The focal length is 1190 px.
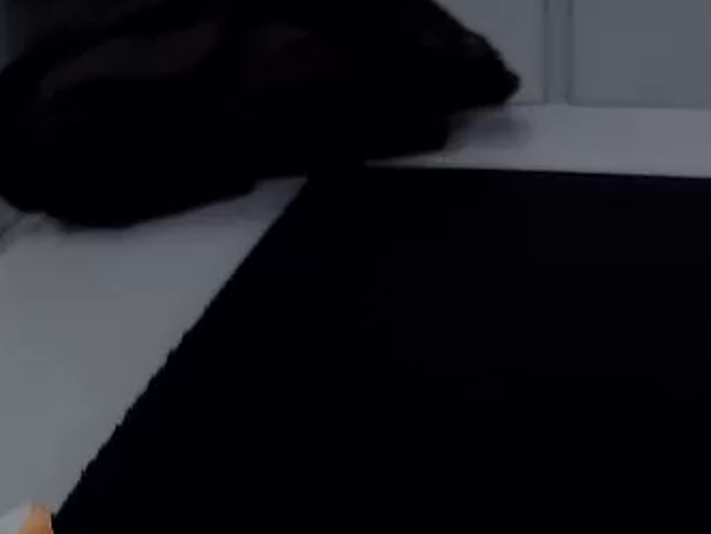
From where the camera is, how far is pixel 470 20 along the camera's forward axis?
339.8cm

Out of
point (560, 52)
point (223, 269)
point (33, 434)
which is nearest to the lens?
point (33, 434)

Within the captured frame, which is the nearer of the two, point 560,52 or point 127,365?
point 127,365

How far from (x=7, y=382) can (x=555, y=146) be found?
525 millimetres

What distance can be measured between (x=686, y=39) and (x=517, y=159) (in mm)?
2539

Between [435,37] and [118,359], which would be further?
[435,37]

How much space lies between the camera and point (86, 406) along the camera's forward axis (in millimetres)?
604

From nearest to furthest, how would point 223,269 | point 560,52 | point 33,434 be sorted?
point 33,434 → point 223,269 → point 560,52

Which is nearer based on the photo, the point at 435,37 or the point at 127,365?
the point at 127,365

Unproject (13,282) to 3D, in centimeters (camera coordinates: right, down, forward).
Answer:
(-24.1, 0.7, 78.3)

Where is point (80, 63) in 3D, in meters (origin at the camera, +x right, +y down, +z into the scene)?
(-0.212, -0.155, 0.851)

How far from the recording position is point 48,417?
59.8 cm

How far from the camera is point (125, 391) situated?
61.7cm

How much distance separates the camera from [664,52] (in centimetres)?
331.2

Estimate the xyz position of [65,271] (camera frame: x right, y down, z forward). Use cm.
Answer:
(-20.4, 0.1, 79.4)

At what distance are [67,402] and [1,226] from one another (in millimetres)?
2724

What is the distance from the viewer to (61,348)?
67.6 cm

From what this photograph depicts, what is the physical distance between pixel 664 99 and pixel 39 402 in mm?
3011

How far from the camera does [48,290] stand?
2.505 ft

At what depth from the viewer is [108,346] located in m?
0.675

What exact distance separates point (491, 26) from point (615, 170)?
8.421ft

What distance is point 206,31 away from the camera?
2.785ft

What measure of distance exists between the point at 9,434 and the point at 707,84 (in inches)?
120.23
